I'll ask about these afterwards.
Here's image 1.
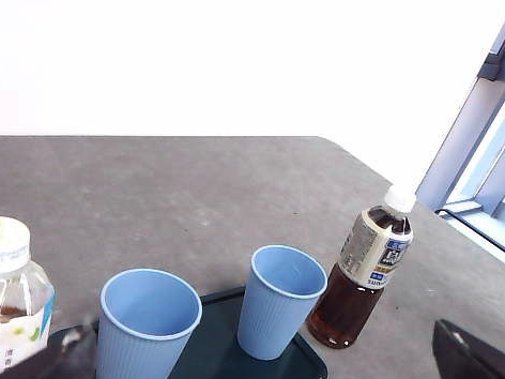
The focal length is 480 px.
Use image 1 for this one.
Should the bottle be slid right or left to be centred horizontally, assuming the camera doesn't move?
Left.

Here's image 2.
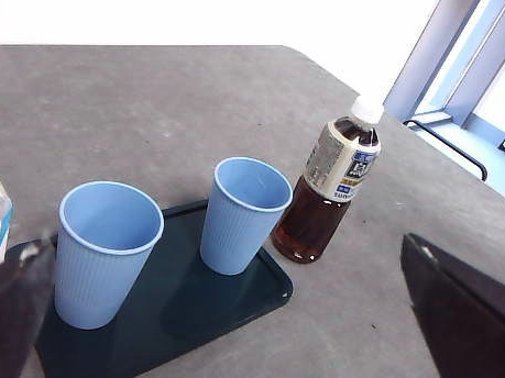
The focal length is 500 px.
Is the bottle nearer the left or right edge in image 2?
Right.

